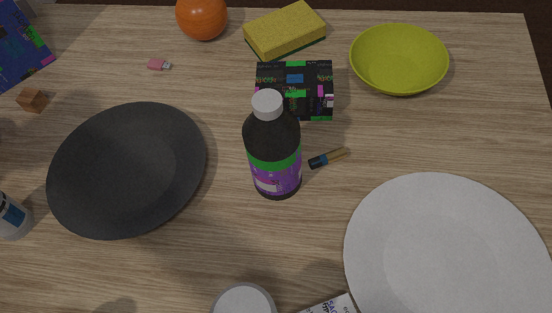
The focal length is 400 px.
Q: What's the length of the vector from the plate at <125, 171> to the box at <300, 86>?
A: Around 25.7 cm.
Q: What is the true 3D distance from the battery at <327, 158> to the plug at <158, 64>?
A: Around 31.3 cm.
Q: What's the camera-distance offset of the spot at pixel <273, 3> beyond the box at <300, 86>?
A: Around 114.5 cm.
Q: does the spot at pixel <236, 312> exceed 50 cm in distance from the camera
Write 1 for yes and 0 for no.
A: 0
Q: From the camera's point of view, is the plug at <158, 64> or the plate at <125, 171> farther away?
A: The plug.
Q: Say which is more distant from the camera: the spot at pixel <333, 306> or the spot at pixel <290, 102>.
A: The spot at pixel <290, 102>.
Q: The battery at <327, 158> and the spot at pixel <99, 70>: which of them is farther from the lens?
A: The spot at pixel <99, 70>.
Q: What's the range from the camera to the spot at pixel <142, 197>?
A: Around 51.5 cm.
